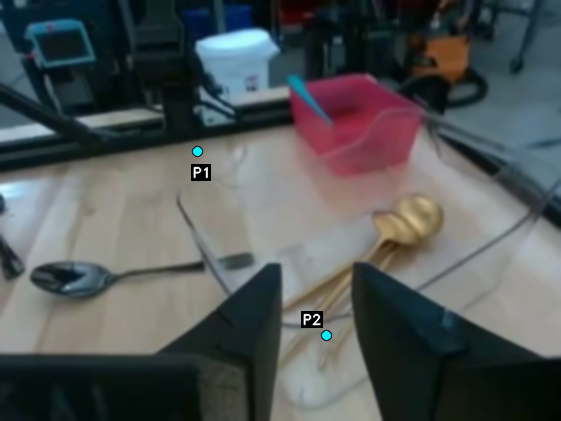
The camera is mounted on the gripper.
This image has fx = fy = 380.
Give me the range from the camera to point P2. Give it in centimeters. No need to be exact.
29 cm

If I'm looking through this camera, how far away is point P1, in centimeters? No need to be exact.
56 cm

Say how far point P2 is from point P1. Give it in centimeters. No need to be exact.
37 cm

